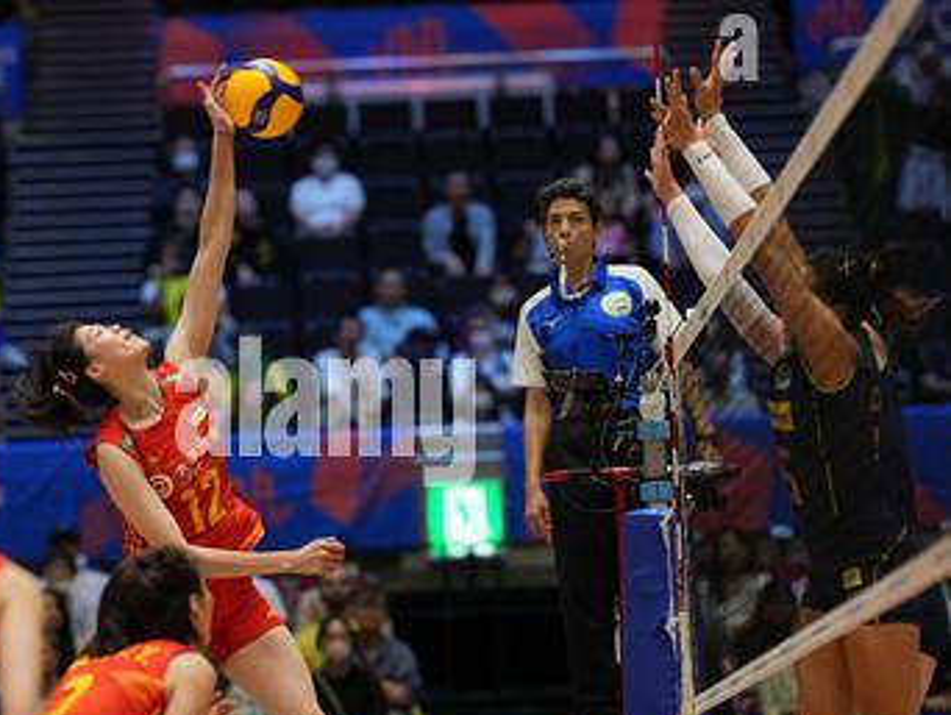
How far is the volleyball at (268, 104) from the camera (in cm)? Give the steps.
Edges: (222, 99), (304, 99)
Physical size ≈ 28.7 cm
Apparent size = 304 - 222 = 82 px
Focal length ≈ 2350 px
Depth = focal length · physical size / apparent size = 2350 · 28.7 / 82 = 822.5 cm
